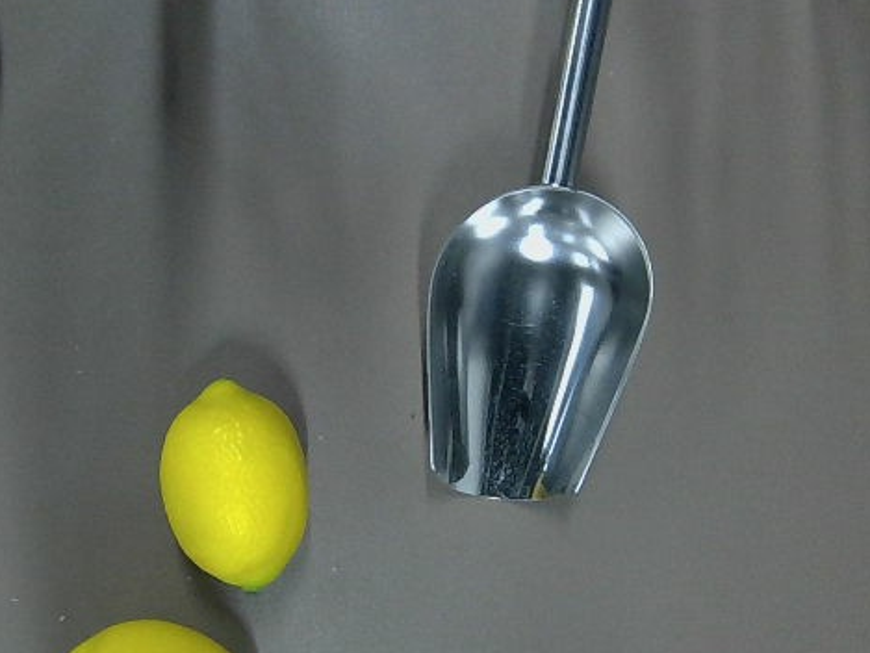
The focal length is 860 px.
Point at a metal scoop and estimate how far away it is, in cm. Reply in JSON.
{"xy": [538, 362], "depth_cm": 38.6}
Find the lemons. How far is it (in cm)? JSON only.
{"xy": [236, 485], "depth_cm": 35.7}
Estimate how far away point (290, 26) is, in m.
0.41
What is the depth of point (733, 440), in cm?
41.5
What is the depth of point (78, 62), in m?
0.41
